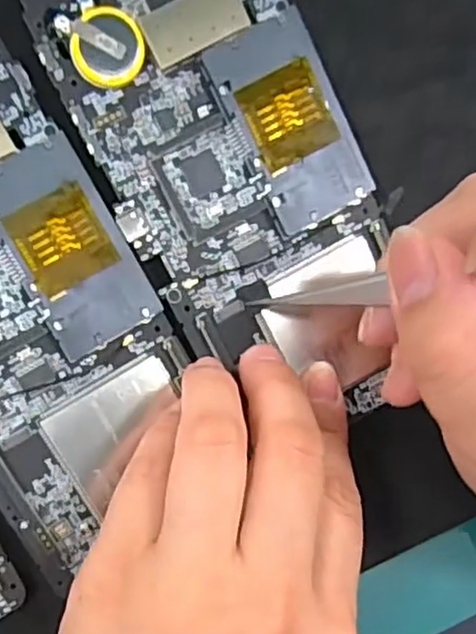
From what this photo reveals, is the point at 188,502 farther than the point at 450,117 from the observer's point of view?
No

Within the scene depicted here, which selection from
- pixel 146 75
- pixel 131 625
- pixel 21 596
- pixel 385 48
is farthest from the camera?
pixel 385 48

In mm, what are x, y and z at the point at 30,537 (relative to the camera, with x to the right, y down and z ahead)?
(-62, 66, 188)

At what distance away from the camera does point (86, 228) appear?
204mm

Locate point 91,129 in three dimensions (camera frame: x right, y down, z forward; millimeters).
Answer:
(-42, -51, 208)

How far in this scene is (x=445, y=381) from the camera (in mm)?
158

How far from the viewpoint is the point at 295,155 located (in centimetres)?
21.6

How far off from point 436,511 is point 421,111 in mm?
130

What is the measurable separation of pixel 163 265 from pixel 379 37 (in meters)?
0.10

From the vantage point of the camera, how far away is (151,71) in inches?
8.38

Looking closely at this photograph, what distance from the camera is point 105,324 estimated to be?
0.656ft

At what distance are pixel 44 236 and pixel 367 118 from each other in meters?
0.11

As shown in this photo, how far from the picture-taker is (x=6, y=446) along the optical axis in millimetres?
191

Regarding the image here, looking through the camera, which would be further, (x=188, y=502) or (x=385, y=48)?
(x=385, y=48)

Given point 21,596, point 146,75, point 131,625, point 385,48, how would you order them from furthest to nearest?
point 385,48, point 146,75, point 21,596, point 131,625

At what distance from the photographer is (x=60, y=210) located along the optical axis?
20.2cm

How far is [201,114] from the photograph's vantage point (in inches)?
8.45

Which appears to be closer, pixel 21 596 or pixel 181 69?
pixel 21 596

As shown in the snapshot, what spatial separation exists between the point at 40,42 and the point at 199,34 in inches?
1.77

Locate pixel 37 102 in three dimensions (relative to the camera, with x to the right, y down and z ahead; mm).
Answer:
(-57, -58, 207)

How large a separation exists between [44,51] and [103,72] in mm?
17

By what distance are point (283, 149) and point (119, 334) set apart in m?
0.07

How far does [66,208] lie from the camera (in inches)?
7.98
